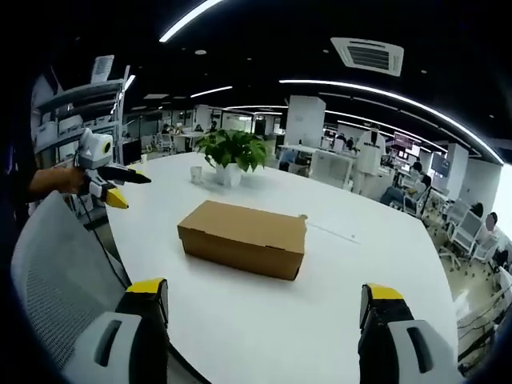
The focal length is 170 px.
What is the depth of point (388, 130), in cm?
449.8
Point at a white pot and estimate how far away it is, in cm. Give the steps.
Pixel: (230, 175)
Edges: (217, 174), (241, 174)
Apparent span = 241 - 217 = 24 px
True span ~ 13.0 cm
Depth = focal length * true span / apparent span = 170 * 13.0 / 24 = 92.1 cm
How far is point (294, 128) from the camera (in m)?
5.34
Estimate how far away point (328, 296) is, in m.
0.32
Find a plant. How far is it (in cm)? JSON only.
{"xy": [225, 147], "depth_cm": 75.6}
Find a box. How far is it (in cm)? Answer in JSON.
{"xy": [253, 240], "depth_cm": 34.9}
